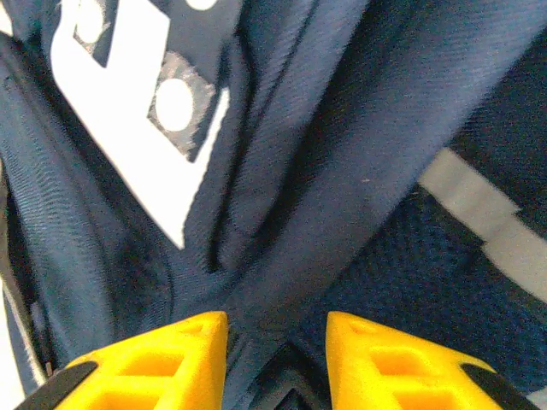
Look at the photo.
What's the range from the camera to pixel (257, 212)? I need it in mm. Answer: I'd estimate 91 mm.
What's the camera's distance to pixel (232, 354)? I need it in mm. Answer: It's about 115 mm away.
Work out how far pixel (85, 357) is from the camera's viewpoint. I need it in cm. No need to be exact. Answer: Estimated at 7 cm.
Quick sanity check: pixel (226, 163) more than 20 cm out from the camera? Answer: no
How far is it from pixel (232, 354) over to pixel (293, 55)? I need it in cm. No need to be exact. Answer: Roughly 10 cm.
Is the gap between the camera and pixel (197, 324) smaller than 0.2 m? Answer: yes
